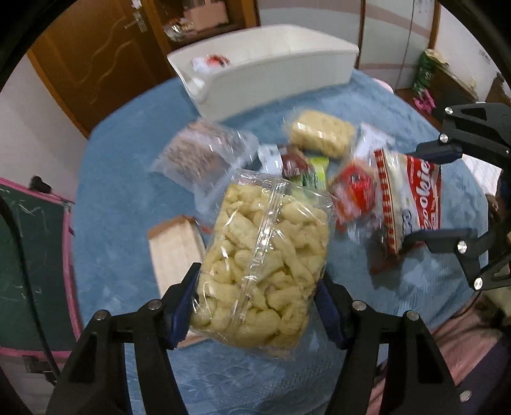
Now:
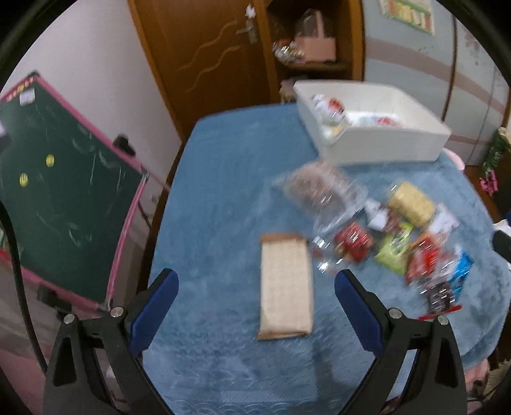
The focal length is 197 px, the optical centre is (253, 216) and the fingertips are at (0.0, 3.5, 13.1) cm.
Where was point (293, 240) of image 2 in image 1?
[176, 226]
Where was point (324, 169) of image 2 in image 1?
[197, 129]
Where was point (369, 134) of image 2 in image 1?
[246, 73]
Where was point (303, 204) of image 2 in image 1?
[183, 178]
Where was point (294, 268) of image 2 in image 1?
[183, 256]
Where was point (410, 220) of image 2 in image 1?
[324, 151]
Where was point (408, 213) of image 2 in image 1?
[317, 144]
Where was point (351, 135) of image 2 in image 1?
[223, 82]
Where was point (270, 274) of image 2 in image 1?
[162, 271]
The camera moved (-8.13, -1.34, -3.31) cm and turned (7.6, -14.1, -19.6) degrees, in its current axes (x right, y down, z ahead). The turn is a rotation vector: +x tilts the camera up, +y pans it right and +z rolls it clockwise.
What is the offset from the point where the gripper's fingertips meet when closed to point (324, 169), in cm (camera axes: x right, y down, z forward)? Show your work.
In image 1: (197, 129)
Lens distortion: too large to triangulate
Estimated depth ≈ 26.2 cm
Right of the camera ≈ 10.0 cm
Down from the camera ≈ -6.8 cm
Offset = (right, down, depth) − fingertips = (10.0, -6.8, 26.2) − (0.0, 3.5, 13.1) = (10.0, -10.3, 13.1) cm
Between the fingers? no
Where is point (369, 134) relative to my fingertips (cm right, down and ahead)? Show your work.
In image 1: (246, 73)
Lens distortion: too large to triangulate
Estimated depth ≈ 24.8 cm
Right of the camera ≈ 18.0 cm
Down from the camera ≈ -12.8 cm
Offset = (right, down, depth) − fingertips = (18.0, -12.8, 24.8) − (0.0, 3.5, 13.1) = (18.0, -16.3, 11.7) cm
Between the fingers? no
